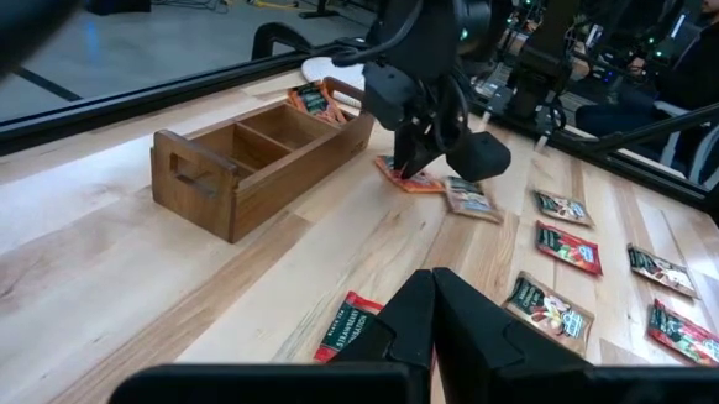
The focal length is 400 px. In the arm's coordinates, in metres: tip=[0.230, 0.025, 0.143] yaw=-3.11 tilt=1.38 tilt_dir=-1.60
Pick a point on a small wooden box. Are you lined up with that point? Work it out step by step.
Small wooden box: at (231, 171)
Spot straight below the gripper: below the image
Gap right in the image ≈ -0.105 m
Gap up in the image ≈ 0.164 m
Image right, in the arm's axes = (cos(yaw), sin(yaw)) = (cos(-3.11), sin(-3.11)) = (-1.000, -0.032)
Image up, in the arm's axes = (-sin(yaw), cos(yaw)) = (0.032, -1.000)
Move = gap right * image right + gap up * image up = -0.105 * (-1.000, -0.032) + 0.164 * (0.032, -1.000) = (0.110, -0.161) m
Target = tip + move = (0.230, 0.025) + (0.110, -0.161) = (0.340, -0.136) m
Length of the move = sqrt(0.110^2 + (-0.161)^2) = 0.195 m
Lined up (within 0.02 m)? 0.195 >= 0.02, so no
